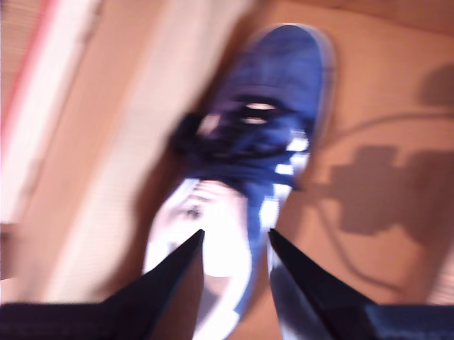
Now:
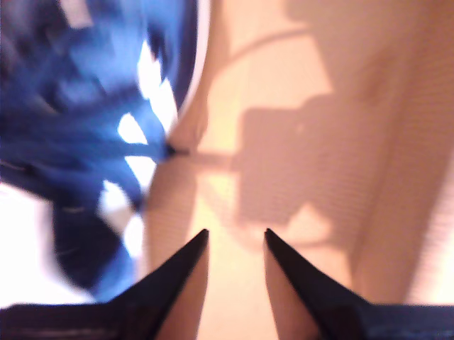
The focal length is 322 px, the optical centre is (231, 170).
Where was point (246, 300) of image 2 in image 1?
hidden
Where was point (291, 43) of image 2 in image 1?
[355, 138]
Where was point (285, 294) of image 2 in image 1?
on the gripper
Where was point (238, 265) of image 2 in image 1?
hidden
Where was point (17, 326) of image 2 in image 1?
on the gripper
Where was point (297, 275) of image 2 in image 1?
on the gripper
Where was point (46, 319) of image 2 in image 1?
on the gripper
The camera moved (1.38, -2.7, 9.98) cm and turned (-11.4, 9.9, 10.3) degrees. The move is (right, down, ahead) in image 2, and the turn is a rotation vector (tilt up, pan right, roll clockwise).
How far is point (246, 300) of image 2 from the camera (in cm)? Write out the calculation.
Same point in image 1: hidden, so can't triangulate
Depth ≈ 19.1 cm
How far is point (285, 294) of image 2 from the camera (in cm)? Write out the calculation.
Same point in image 1: it moves with the camera, so can't triangulate
Depth ≈ 9.7 cm
